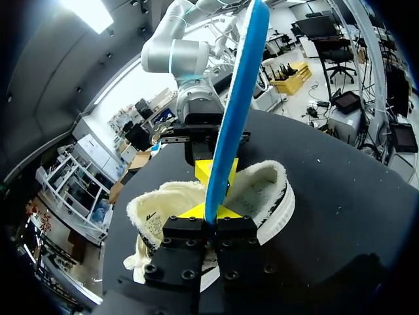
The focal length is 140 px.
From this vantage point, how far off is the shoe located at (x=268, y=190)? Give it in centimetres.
Measured from the camera, the shoe located at (x=268, y=190) is 16.8 centimetres away.
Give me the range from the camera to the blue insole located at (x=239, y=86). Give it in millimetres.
The distance between the lens and the blue insole located at (x=239, y=86) is 50 millimetres.
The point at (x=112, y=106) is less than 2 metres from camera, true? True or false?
False
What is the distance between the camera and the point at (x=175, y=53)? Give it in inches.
From the viewpoint of this photo, the point at (x=175, y=53) is 8.8 inches away.
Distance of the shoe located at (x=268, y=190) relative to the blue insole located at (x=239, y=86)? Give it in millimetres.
The estimated distance from the shoe located at (x=268, y=190) to the blue insole located at (x=239, y=86) is 155 millimetres.
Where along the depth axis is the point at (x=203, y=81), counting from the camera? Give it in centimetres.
The distance between the lens and the point at (x=203, y=81) is 28.7 centimetres.
